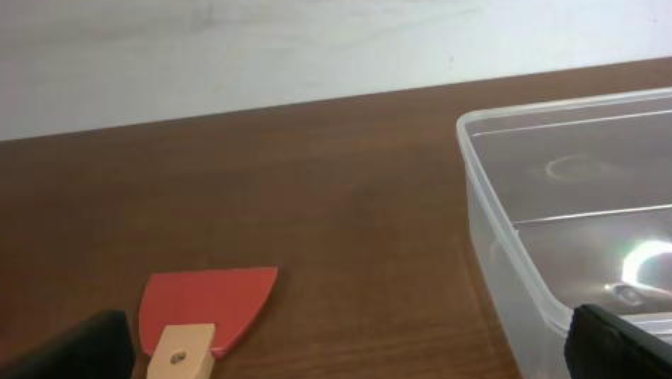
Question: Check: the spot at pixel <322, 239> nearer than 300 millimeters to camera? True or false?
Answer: False

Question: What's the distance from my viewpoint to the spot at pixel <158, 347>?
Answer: 293 millimeters

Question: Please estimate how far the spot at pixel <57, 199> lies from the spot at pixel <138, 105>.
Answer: 176 millimeters

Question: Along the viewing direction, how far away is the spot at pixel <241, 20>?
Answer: 561 millimeters

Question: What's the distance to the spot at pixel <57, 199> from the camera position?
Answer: 496 millimeters

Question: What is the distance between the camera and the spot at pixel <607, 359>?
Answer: 81 millimeters

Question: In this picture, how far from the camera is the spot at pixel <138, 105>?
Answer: 619 millimeters

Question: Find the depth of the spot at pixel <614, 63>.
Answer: 589 millimeters

